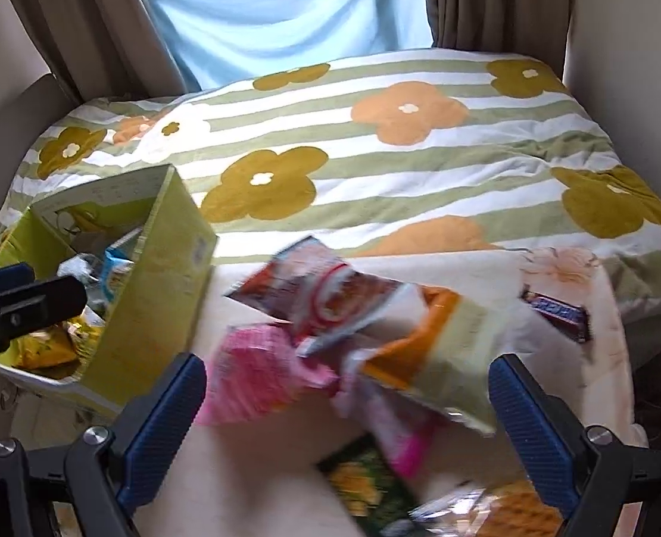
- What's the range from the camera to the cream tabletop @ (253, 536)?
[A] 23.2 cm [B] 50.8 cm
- [A]
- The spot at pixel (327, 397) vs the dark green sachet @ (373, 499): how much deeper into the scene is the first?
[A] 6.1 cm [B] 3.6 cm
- [A]
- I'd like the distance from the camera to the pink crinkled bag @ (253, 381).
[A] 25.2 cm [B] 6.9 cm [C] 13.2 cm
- [A]
